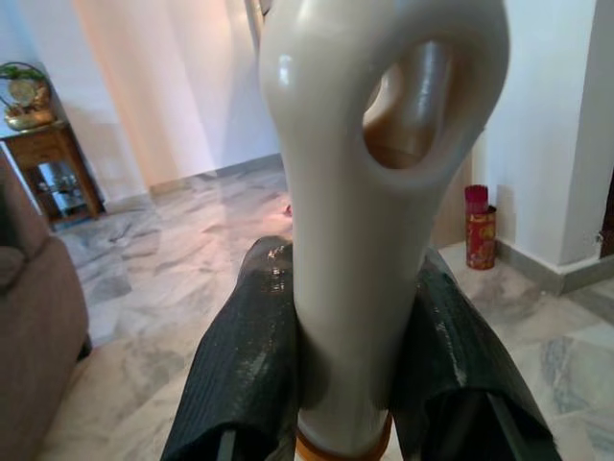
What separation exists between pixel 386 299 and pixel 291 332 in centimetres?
1.7

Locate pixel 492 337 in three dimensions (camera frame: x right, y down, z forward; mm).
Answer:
(33, 19, 71)

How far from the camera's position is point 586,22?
0.924m

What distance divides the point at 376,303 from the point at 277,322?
0.053ft

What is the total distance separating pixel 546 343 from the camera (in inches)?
42.39

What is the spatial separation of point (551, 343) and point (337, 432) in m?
1.223

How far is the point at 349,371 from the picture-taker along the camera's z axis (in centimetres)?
6.9

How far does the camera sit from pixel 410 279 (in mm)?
60

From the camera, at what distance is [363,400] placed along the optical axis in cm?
7.1

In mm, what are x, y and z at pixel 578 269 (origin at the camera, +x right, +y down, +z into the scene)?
(817, 121, 1199)

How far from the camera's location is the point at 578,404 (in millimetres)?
926

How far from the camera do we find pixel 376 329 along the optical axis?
6.3cm

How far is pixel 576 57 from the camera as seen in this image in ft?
3.167

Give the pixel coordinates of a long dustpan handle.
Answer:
(356, 220)
